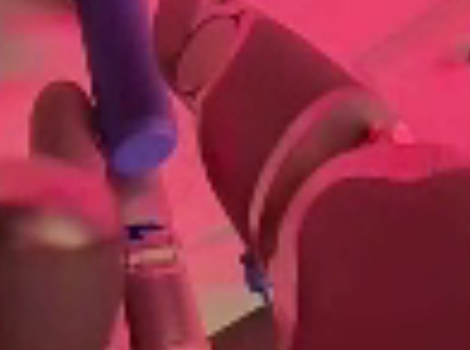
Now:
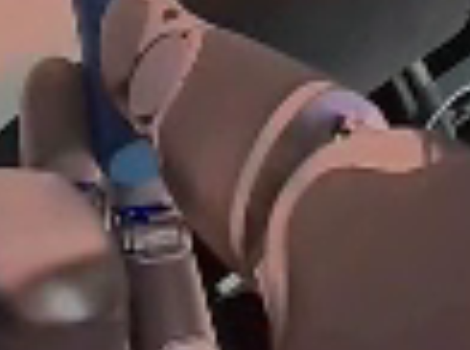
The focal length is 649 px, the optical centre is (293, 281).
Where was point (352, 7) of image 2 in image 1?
out of view
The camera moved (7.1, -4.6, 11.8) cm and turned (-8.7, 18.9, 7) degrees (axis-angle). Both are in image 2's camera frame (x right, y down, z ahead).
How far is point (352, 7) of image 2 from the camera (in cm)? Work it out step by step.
Same point in image 1: out of view, so can't triangulate
Depth ≈ 39.4 cm
